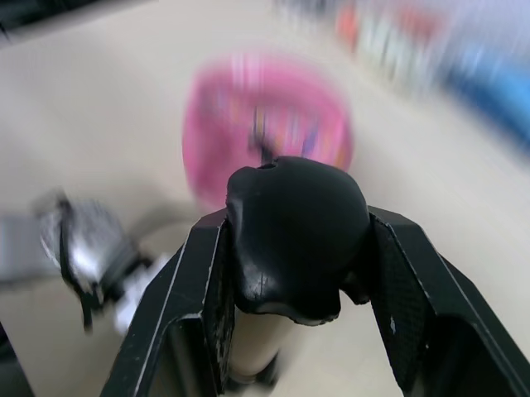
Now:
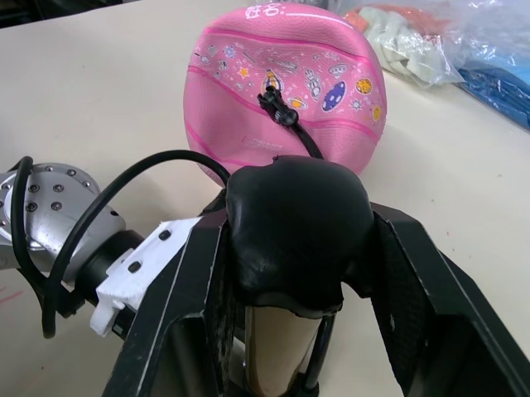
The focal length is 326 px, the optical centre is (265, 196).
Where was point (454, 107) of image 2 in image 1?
[436, 113]
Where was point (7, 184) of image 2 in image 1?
[55, 229]
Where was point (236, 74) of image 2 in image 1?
[224, 119]
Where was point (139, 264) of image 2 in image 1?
hidden
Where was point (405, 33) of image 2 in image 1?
[394, 40]
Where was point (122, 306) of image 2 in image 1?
hidden
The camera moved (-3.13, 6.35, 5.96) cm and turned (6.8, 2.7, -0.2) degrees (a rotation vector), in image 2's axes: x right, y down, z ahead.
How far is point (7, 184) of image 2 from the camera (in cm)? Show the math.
Match in image 1: (55, 229)
Lens distortion: too large to triangulate
Depth ≈ 18.7 cm
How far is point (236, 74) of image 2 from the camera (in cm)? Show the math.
Match in image 1: (224, 119)
Lens distortion: small
With the camera's turn undone = (224, 119) rotated by (-6.8, -2.7, 0.2) degrees = (209, 158)
Parallax in y = 158 - 74 = 84 px
Pixels from centre = 158 - 196 = -38 px
Depth = (focal length · move down - pixels from centre · move ahead) / parallax = (326 · 6.35 - (-38) · 5.96) / 84 = (2070.1 - (-226.48)) / 84 = 2296.58 / 84 = 27.3 cm
